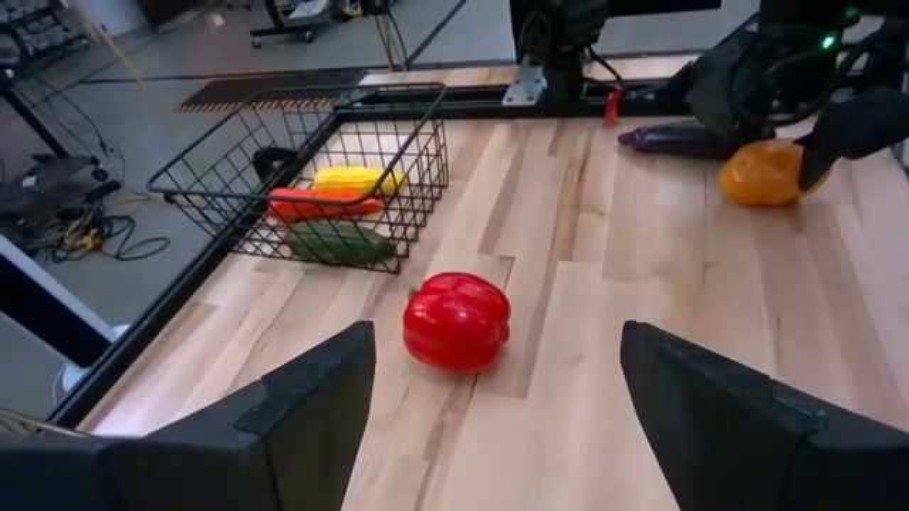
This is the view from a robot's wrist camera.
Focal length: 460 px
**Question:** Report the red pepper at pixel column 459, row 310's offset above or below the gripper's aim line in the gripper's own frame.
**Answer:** down by 102 millimeters

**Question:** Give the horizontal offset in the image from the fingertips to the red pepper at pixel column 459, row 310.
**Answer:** left by 10 millimeters

